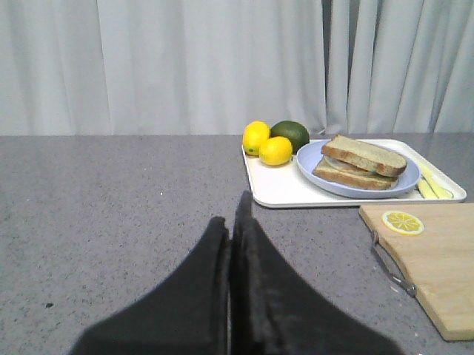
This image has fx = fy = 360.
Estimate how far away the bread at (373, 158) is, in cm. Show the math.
Actual span ≈ 14.1 cm
Edge pixels: (326, 144), (405, 168)
Span in pixels = √((405 - 326)² + (168 - 144)²) = 83 px
Depth = focal length · actual span / span in pixels = 360 · 14.1 / 83 = 61.2 cm
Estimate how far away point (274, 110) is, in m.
0.90
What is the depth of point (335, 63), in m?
0.85
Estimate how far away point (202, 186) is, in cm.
67.0
